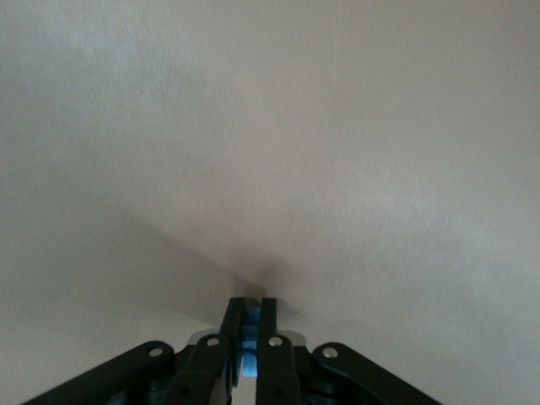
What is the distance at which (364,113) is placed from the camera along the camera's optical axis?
15.0 cm

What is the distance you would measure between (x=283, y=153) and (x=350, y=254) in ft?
0.192

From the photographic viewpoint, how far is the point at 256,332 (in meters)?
0.138

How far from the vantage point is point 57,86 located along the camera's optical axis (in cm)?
14.4

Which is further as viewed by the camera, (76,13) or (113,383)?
(76,13)

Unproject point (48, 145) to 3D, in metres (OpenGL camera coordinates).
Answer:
(-0.102, 0.027, -0.147)

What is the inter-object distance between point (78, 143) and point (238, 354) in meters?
0.117

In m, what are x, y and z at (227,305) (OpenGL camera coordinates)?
(-0.022, -0.048, -0.160)

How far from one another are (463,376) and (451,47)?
16.4 centimetres

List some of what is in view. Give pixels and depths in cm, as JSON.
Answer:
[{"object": "small blue letter", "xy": [251, 332], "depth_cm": 13.9}]

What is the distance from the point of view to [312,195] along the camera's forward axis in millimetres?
154

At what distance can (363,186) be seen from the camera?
0.507ft

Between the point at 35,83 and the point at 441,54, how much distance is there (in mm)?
183

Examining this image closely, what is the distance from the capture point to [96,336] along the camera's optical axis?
0.159m

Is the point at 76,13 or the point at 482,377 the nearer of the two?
the point at 76,13

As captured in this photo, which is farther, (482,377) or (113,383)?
(482,377)

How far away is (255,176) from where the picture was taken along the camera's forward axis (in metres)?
0.152

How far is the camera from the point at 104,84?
14.4 cm
